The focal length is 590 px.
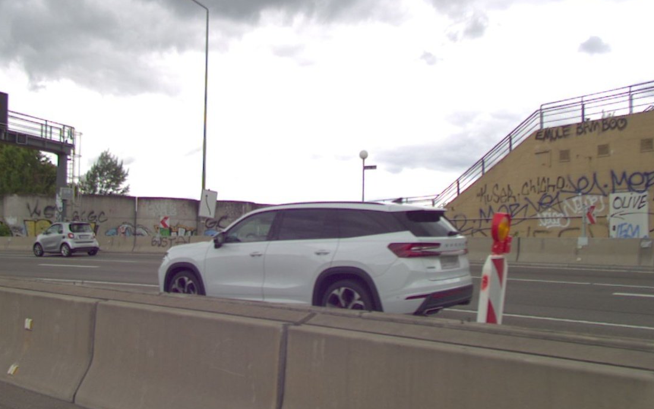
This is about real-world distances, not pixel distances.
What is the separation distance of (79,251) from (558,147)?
1893cm

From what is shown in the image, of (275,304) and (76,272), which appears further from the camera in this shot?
(76,272)

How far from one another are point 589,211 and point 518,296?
507 inches

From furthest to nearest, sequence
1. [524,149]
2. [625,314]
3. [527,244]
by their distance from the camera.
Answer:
[524,149], [625,314], [527,244]

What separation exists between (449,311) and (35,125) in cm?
2994

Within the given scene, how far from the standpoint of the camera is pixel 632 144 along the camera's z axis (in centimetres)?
1930

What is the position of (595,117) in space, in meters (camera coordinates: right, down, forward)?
(8.68, -2.75, 20.50)

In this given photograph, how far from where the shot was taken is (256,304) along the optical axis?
25.3 ft

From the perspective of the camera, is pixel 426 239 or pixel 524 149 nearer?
pixel 426 239

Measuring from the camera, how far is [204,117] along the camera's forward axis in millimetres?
27135

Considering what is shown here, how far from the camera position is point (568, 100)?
21.2 meters

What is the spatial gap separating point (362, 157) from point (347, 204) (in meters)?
23.4

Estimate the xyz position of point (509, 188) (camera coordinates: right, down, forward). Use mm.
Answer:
(6705, -578, 22946)

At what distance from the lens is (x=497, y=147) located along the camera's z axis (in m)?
23.6

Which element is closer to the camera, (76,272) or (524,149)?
(76,272)

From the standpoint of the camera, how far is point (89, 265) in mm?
21080

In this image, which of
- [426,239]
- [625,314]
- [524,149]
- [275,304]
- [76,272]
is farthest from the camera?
[524,149]

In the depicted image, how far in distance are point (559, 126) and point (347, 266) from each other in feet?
55.4

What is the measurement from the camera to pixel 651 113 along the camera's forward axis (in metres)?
18.9

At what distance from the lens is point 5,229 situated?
38.5 metres

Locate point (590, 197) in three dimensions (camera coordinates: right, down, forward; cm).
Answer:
(849, -19, 2036)

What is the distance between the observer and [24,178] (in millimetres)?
47310

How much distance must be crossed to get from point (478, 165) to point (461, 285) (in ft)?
62.1
